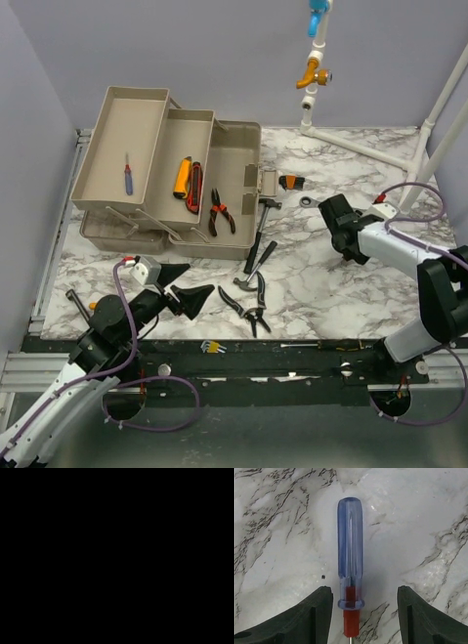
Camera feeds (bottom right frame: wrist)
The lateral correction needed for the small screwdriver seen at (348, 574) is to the left.
